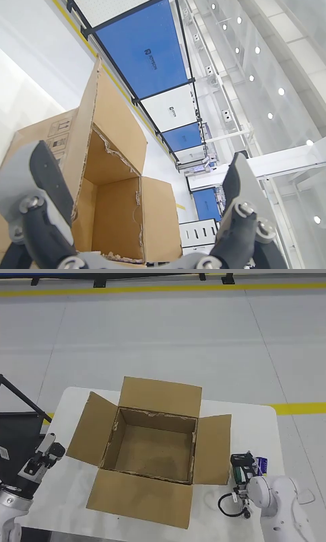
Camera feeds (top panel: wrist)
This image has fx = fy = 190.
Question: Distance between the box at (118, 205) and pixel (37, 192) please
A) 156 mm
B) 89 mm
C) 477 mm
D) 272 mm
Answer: C

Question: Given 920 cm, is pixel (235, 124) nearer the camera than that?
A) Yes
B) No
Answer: A

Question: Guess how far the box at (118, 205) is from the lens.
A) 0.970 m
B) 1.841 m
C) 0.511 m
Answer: C

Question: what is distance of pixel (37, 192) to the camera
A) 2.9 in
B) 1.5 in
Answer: A

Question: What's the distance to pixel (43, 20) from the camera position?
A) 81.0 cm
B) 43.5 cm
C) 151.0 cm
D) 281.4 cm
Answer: C

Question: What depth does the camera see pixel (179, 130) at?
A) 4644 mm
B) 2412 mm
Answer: A

